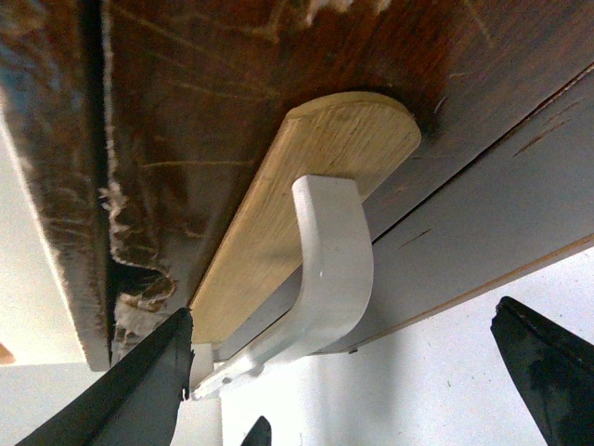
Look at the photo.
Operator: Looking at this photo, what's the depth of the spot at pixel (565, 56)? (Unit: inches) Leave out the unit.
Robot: 2.4
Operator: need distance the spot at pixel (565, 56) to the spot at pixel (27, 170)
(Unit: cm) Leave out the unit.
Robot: 9.9
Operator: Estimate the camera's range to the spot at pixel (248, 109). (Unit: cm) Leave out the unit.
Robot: 6.2
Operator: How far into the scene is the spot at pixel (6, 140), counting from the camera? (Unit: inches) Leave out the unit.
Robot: 2.5
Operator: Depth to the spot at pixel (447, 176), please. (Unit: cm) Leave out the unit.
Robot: 9.2
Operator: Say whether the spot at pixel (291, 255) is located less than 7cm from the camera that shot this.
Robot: no
